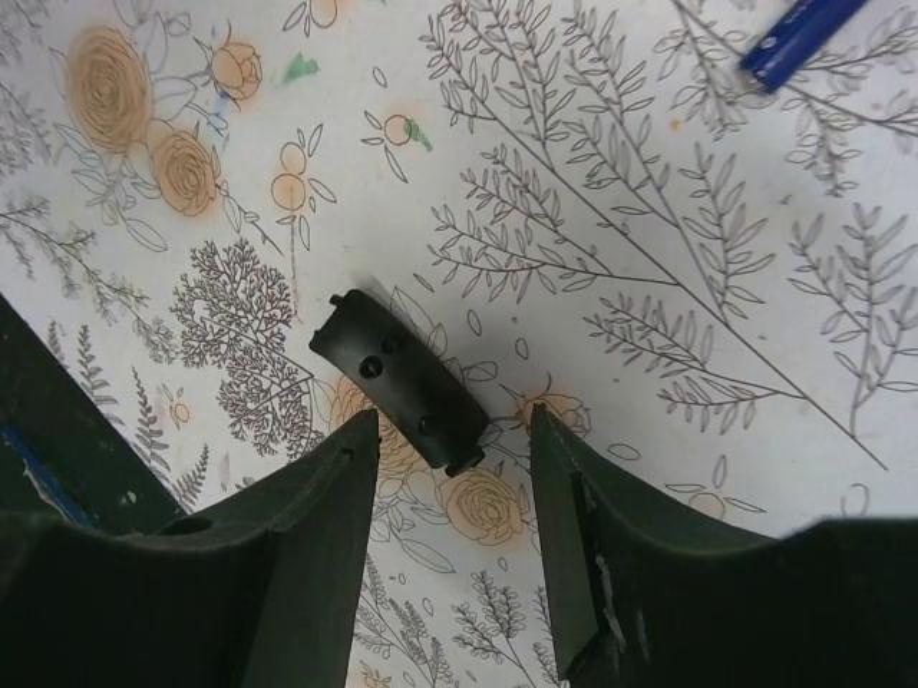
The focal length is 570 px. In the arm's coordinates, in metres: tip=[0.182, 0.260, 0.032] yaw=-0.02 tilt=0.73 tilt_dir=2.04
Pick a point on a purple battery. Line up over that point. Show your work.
Purple battery: pixel (811, 22)
Going straight down, the gripper lands at: (473, 406)
Error right in the image ≈ 0.072 m
Error up in the image ≈ 0.090 m
Image right, in the arm's axes = (cos(yaw), sin(yaw)) = (cos(-0.02), sin(-0.02)) = (1.000, -0.020)
Image up, in the arm's axes = (-sin(yaw), cos(yaw)) = (0.020, 1.000)
Move = error right × image right + error up × image up = 0.072 × (1.000, -0.020) + 0.090 × (0.020, 1.000) = (0.074, 0.089) m
Target = tip + move = (0.182, 0.260) + (0.074, 0.089) = (0.256, 0.349) m
Distance to move = √(0.074² + 0.089²) = 0.116 m
Lined up already (within 0.02 m)? 0.116 ≥ 0.02, so no
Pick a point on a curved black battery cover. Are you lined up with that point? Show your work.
Curved black battery cover: pixel (365, 340)
Going straight down, the gripper lands at: (473, 406)
Error right in the image ≈ -0.029 m
Error up in the image ≈ 0.019 m
Image right, in the arm's axes = (cos(yaw), sin(yaw)) = (cos(-0.02), sin(-0.02)) = (1.000, -0.020)
Image up, in the arm's axes = (-sin(yaw), cos(yaw)) = (0.020, 1.000)
Move = error right × image right + error up × image up = -0.029 × (1.000, -0.020) + 0.019 × (0.020, 1.000) = (-0.029, 0.020) m
Target = tip + move = (0.182, 0.260) + (-0.029, 0.020) = (0.153, 0.280) m
Distance to move = √((-0.029)² + 0.020²) = 0.035 m
Lined up (within 0.02 m)? 0.035 ≥ 0.02, so no
